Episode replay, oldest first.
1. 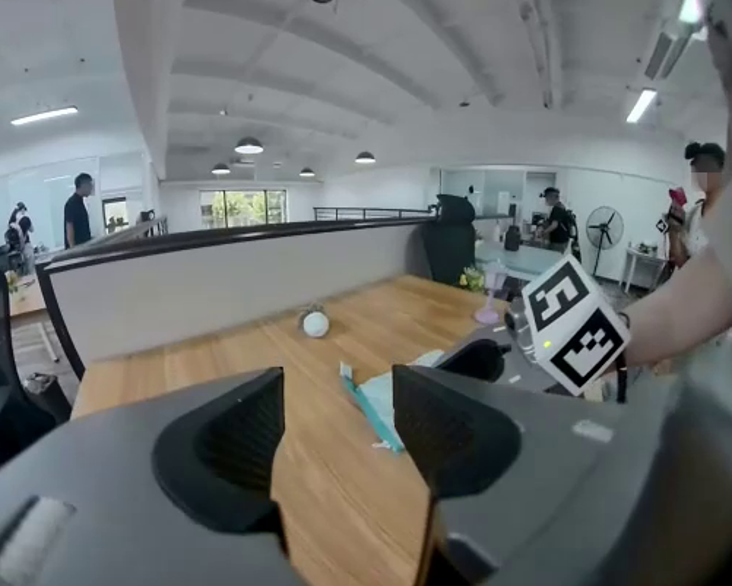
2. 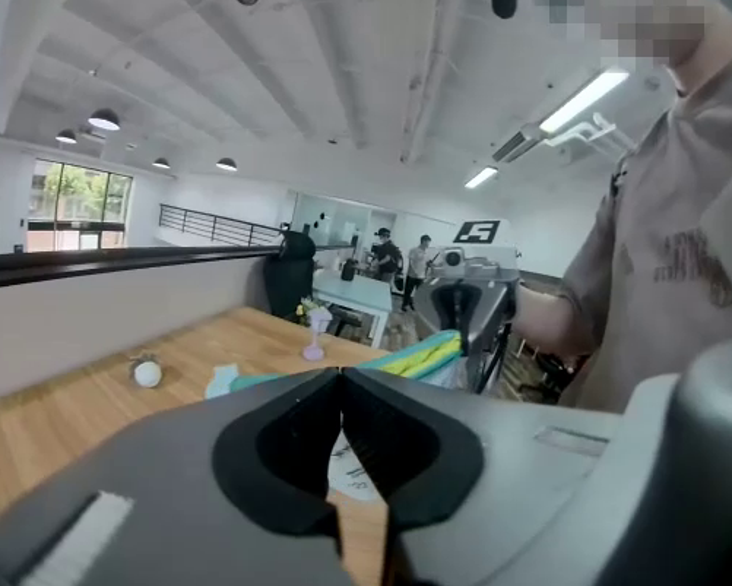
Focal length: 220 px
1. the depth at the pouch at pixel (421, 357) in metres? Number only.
0.15
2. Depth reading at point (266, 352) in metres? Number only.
0.72
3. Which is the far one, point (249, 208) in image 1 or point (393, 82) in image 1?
point (249, 208) in image 1
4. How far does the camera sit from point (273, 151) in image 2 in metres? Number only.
5.07
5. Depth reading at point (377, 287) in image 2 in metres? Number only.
2.40
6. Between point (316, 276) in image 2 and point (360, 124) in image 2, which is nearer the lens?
point (316, 276) in image 2
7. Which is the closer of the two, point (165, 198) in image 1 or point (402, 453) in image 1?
point (402, 453) in image 1
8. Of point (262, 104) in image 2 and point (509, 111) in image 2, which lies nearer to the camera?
point (509, 111) in image 2
